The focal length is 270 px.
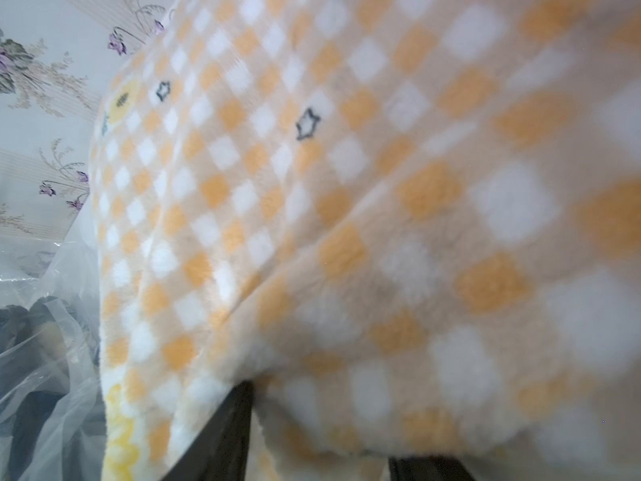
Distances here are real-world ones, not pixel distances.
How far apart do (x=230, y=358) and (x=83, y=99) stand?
41.0cm

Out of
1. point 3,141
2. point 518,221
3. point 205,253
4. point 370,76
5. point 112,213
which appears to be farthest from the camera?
point 3,141

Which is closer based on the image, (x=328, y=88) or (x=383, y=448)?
(x=383, y=448)

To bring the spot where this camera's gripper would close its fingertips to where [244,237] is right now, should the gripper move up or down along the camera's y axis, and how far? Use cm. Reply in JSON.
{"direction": "up", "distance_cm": 5.1}

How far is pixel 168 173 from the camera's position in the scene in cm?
13.3

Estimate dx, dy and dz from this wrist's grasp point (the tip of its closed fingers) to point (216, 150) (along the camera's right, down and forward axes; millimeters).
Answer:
(-44, -88, 23)

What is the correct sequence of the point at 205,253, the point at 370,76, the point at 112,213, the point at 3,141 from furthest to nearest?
the point at 3,141 > the point at 112,213 > the point at 205,253 > the point at 370,76

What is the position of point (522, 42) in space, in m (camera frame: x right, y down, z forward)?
(0.050, -0.046, 0.068)

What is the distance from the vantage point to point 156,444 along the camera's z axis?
0.366 feet

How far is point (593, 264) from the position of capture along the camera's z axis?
5.6 centimetres

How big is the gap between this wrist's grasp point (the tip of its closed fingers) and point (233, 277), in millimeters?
51

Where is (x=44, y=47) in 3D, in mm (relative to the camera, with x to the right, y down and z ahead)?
(-294, -191, 274)

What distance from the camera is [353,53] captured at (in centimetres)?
9.1

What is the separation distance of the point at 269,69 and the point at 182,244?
0.08m

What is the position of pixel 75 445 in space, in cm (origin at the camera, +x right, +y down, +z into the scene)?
(-20.5, 16.0, 21.9)

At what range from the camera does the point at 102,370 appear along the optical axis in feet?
0.43

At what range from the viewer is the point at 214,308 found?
11.3 centimetres

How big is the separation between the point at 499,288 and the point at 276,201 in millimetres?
77

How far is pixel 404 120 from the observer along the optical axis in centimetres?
8.0

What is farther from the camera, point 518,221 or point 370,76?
point 370,76

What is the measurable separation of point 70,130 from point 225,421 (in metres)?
0.44

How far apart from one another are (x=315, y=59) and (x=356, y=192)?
52 mm

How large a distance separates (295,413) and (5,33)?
0.42 m

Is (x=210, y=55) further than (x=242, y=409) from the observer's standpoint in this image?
Yes

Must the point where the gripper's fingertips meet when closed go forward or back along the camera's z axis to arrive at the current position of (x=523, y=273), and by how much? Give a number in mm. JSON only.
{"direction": "back", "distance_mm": 34}

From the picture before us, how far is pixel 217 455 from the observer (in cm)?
6.3

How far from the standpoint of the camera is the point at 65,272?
366 mm
